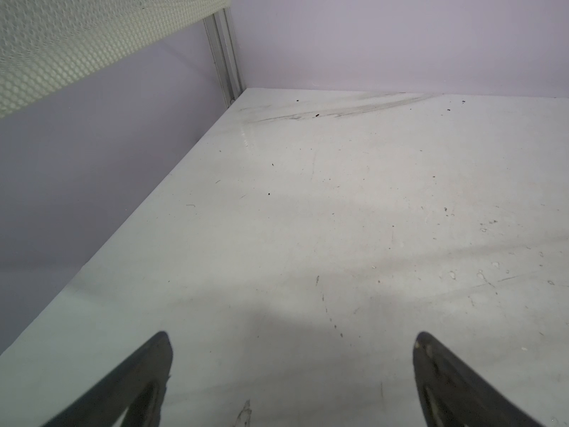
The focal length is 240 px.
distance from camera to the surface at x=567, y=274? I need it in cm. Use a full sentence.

The depth of the surface at x=567, y=274 is 15.6 cm.

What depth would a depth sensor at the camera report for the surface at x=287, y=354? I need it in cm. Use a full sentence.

Seen from the camera, the surface at x=287, y=354 lies at a depth of 15.3 cm.

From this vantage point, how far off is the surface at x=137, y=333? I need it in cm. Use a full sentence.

The image puts the surface at x=137, y=333 at a depth of 17.7 cm.

